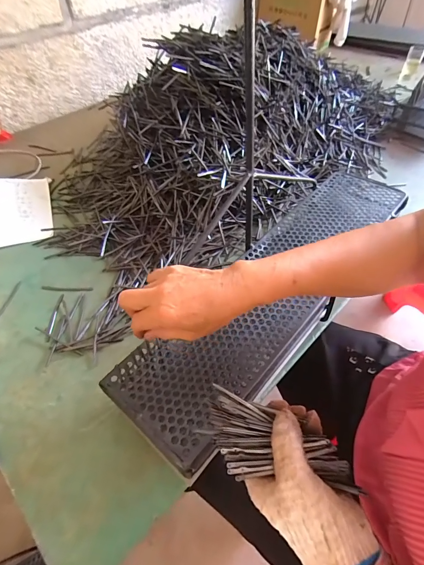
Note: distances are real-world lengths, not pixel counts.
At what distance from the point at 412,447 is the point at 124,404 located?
280 mm

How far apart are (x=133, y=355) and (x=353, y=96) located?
3.360 feet

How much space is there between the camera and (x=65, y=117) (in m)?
1.057

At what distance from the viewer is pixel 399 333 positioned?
1148 millimetres

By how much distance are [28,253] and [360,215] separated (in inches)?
25.63

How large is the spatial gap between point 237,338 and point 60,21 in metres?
1.125

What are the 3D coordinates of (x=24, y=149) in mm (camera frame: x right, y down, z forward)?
(-549, -391, 906)

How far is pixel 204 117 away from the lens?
2.216 feet

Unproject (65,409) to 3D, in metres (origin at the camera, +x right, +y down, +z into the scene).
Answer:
(-0.208, 0.180, 0.439)

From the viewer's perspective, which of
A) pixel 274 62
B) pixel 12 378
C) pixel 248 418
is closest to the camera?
pixel 248 418

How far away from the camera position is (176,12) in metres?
1.179

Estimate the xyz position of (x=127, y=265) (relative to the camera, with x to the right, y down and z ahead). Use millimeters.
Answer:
(-162, -32, 596)

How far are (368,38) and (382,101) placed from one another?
26.22 inches

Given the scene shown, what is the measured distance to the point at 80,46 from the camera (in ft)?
3.282

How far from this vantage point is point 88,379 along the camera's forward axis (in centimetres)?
46.4

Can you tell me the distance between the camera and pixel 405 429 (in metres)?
0.254

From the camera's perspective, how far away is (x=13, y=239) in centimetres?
66.0

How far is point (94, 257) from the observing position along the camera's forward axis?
626mm

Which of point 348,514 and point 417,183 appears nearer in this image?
point 348,514

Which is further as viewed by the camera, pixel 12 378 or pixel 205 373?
pixel 12 378

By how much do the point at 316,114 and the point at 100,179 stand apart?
1.936 feet

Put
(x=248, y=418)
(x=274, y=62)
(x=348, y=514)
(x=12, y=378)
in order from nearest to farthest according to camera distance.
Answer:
(x=348, y=514)
(x=248, y=418)
(x=12, y=378)
(x=274, y=62)

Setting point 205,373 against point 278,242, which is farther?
point 278,242
